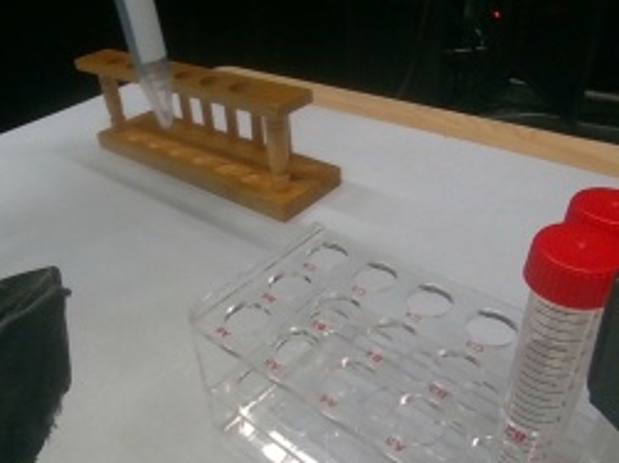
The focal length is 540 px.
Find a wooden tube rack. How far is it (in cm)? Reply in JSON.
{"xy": [225, 146], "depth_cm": 45.5}
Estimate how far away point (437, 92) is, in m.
1.635
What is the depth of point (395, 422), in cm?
15.8
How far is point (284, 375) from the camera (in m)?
0.176
